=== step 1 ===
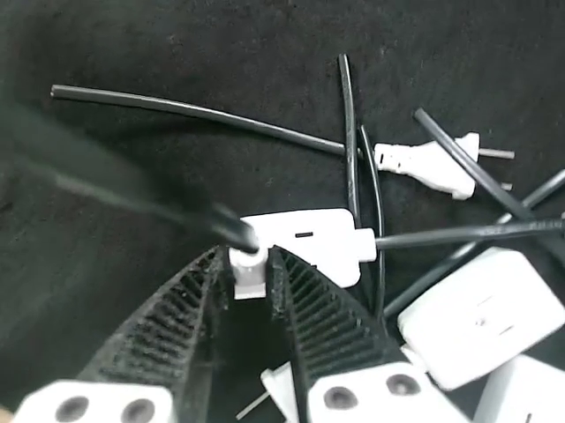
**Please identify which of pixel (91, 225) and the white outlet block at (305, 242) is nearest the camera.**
white outlet block at (305, 242)

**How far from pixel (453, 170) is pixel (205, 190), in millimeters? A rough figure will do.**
98

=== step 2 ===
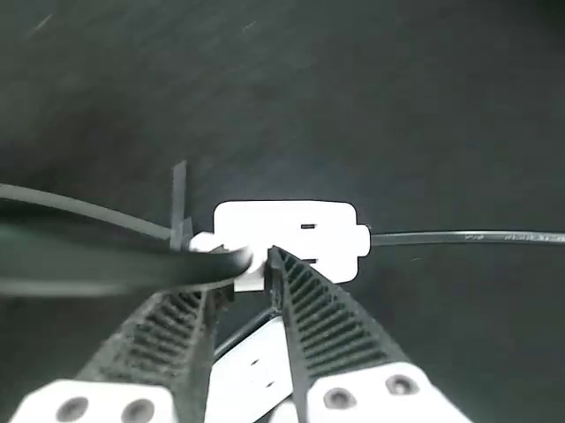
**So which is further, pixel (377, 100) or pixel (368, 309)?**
pixel (377, 100)

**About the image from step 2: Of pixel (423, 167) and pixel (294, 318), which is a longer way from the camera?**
pixel (423, 167)

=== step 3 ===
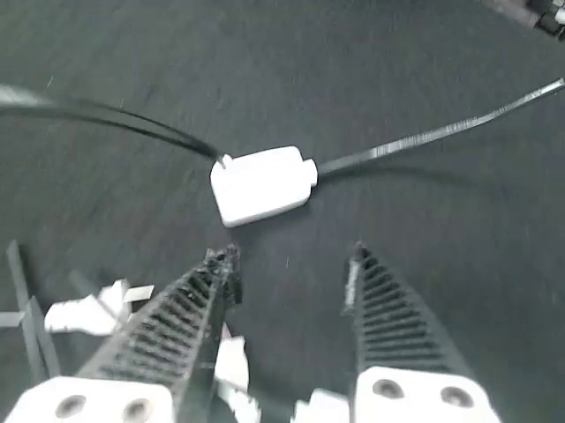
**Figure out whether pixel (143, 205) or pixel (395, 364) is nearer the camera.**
pixel (395, 364)

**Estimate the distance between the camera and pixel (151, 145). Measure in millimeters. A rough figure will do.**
228

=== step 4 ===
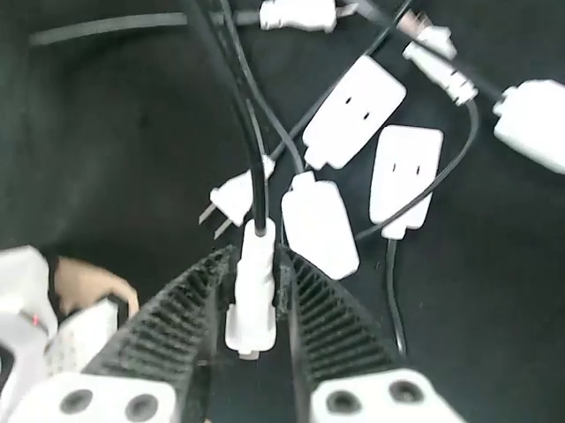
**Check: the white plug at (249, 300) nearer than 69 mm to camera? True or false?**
False.

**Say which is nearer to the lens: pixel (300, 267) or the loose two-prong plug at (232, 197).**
pixel (300, 267)

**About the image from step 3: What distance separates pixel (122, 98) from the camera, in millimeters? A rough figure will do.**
234

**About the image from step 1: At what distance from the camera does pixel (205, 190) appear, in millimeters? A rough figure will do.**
168

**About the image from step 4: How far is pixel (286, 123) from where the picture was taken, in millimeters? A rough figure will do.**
226

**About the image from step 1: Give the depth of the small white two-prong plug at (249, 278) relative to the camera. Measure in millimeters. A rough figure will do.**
133

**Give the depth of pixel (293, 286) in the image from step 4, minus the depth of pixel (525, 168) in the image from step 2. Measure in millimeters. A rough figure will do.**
-147

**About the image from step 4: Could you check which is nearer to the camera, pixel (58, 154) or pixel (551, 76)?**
pixel (551, 76)

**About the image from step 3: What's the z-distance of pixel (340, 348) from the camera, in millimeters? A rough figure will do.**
208

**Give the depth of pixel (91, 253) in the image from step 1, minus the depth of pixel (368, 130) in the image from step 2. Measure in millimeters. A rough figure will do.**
-81

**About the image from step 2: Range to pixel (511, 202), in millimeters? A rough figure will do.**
250

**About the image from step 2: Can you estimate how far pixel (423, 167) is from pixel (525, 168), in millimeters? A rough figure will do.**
71

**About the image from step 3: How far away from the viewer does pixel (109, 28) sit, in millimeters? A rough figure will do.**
244

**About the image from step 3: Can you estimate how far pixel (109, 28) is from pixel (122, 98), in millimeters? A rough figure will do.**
48

